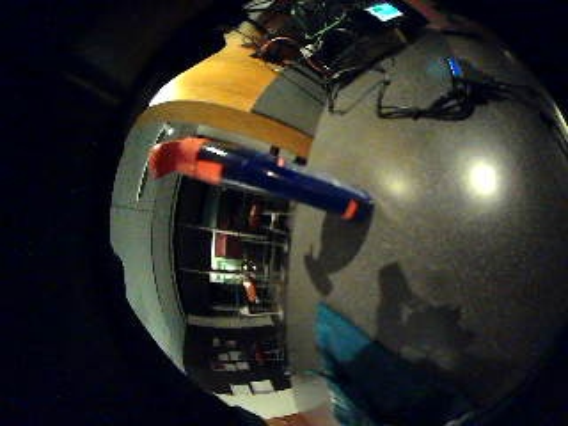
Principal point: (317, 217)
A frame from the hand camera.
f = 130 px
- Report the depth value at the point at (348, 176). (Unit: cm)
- approx. 22.6 centimeters
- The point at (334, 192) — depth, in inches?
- approx. 5.7 inches
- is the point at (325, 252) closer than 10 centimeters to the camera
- no
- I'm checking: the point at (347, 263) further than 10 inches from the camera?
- no
